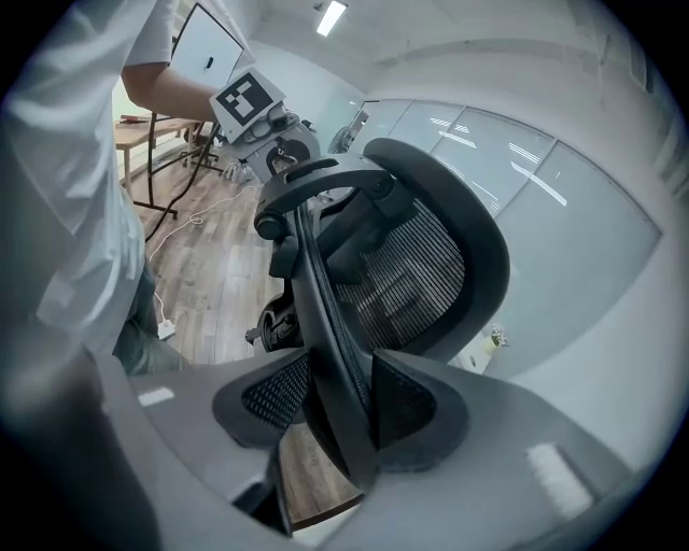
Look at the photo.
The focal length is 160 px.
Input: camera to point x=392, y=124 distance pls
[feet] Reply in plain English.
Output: Maybe 6.9 feet.
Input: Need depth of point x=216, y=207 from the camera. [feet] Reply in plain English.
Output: The camera is 4.8 feet from point x=216, y=207.
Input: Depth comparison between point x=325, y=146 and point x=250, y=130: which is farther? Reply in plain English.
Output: Point x=325, y=146, by depth.
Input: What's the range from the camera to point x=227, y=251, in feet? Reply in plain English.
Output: I'd say 4.0 feet.
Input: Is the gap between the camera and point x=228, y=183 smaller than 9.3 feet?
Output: yes
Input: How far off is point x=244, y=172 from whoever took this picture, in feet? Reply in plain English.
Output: Roughly 6.3 feet.
